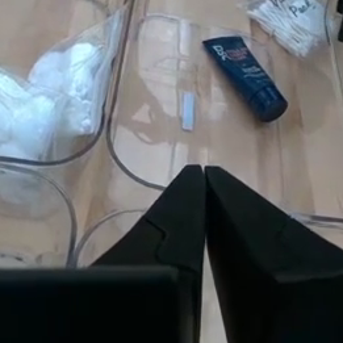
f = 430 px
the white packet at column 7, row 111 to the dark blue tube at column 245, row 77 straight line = 0.218 m.
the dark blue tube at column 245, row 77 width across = 0.035 m.
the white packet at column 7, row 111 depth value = 0.262 m.
